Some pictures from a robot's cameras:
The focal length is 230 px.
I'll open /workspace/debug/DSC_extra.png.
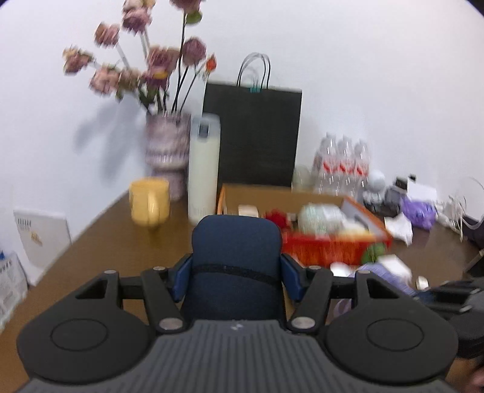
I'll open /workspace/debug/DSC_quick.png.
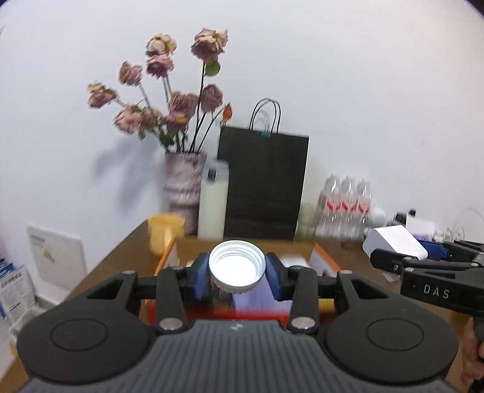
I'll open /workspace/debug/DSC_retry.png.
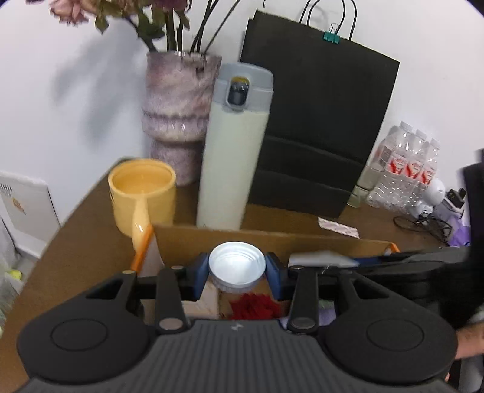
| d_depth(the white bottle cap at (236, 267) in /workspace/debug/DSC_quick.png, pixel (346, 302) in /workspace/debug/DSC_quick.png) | 7.2 centimeters. |
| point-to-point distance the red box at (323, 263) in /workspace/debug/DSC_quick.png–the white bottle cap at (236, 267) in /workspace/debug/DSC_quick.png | 36.5 centimeters. |
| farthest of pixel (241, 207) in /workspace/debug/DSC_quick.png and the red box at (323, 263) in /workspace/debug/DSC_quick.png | Pixel (241, 207) in /workspace/debug/DSC_quick.png. |
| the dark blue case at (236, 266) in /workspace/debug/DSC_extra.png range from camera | 12.1 centimeters. |
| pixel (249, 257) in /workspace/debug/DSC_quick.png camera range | 14.8 centimeters. |
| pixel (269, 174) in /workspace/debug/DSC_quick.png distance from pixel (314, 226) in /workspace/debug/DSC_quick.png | 26.5 centimeters. |
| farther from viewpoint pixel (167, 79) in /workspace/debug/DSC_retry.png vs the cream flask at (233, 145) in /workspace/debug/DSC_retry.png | Pixel (167, 79) in /workspace/debug/DSC_retry.png. |
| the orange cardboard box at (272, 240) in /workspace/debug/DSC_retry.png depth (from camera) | 25.6 centimeters. |
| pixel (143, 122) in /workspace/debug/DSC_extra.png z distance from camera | 63.2 centimeters. |
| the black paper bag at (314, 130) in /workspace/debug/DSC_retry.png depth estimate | 31.8 centimeters. |
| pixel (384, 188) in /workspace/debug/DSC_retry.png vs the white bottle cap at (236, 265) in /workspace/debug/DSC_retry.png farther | Pixel (384, 188) in /workspace/debug/DSC_retry.png. |
